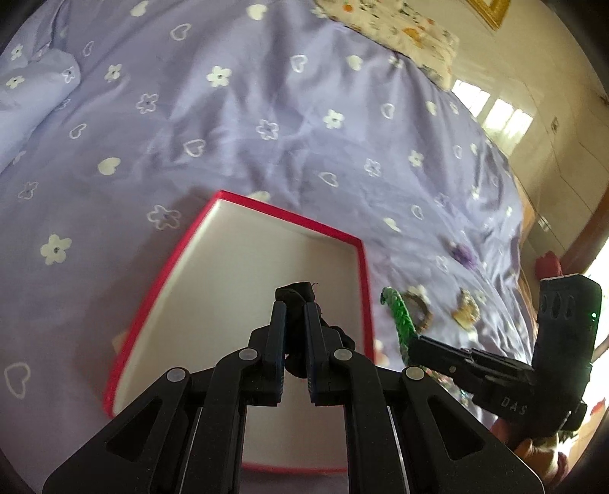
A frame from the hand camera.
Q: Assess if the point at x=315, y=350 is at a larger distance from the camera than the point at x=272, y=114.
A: no
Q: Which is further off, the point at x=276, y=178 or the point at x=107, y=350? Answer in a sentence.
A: The farther one is the point at x=276, y=178.
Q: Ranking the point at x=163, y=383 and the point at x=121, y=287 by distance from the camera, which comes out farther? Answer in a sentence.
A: The point at x=121, y=287 is the more distant one.
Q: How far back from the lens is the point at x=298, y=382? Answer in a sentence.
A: It's about 18.9 cm away.
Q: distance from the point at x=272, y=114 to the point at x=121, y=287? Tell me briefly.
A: roughly 37.8 cm
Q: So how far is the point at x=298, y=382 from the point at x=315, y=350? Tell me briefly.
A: 13.5 cm
